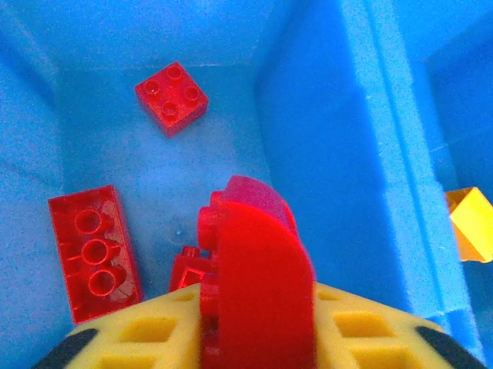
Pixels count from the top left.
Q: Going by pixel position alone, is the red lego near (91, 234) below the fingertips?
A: no
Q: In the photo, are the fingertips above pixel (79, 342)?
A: yes
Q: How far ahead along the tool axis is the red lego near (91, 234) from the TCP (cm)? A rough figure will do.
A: 6 cm
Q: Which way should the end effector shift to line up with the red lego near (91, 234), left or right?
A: left
